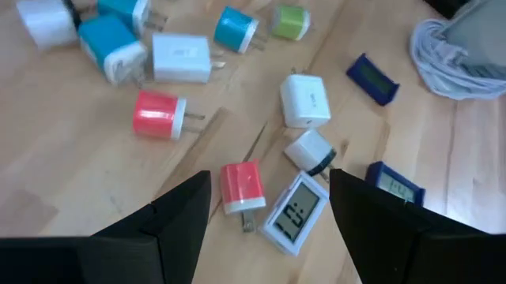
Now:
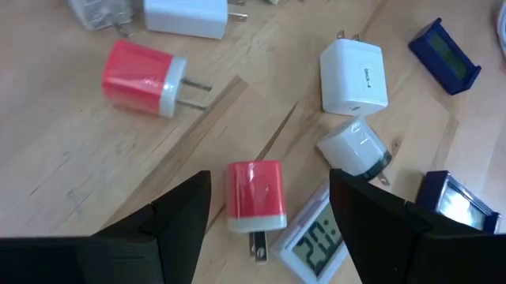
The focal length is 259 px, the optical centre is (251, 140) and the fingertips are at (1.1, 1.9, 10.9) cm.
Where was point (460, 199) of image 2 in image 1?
[394, 181]
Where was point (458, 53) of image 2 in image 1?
[381, 75]
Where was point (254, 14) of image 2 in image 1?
[229, 62]
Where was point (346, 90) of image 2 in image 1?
[300, 110]
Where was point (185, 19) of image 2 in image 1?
[181, 72]
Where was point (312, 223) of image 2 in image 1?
[286, 205]
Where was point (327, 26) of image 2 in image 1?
[283, 65]
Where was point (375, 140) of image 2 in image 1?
[324, 142]
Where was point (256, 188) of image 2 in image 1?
[242, 181]
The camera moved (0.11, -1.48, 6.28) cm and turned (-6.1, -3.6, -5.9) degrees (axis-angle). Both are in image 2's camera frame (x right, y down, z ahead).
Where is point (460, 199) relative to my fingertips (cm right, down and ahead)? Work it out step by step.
Same point in image 1: (394, 181)
Lens distortion: small
Corrected for the turn = (394, 181) rotated by (6.1, 3.6, 5.9) degrees = (410, 170)
Disparity in x = 410 - 460 = -50 px
Pixels from centre = 410 - 251 = 159 px
Depth = (focal length × move right - pixels from centre × move ahead) / disparity = (259 × 0.11 - 159 × 6.28) / (-50) = (28.49 - 998.52) / (-50) = -970.03 / (-50) = 19.4 cm
Right of the camera ≈ 15.9 cm
Down from the camera ≈ 4.5 cm
From the fingertips = (right, down, depth) - fingertips = (15.9, 4.5, 19.4) - (1.1, 1.9, 10.9) = (14.8, 2.6, 8.5) cm
Between the fingers? no
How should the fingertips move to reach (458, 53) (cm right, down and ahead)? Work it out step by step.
Same point in image 1: (381, 75)
Lens distortion: small
Corrected for the turn = (381, 75) rotated by (6.1, 3.6, 5.9) degrees = (415, 58)
Disparity in x = 415 - 458 = -43 px
Pixels from centre = 415 - 251 = 164 px
Depth = (focal length × move right - pixels from centre × move ahead) / disparity = (259 × 0.11 - 164 × 6.28) / (-43) = (28.49 - 1029.92) / (-43) = -1001.43 / (-43) = 23.3 cm
Right of the camera ≈ 19.0 cm
Down from the camera ≈ -8.0 cm
From the fingertips = (right, down, depth) - fingertips = (19.0, -8.0, 23.3) - (1.1, 1.9, 10.9) = (17.9, -9.9, 12.4) cm
Between the fingers? no
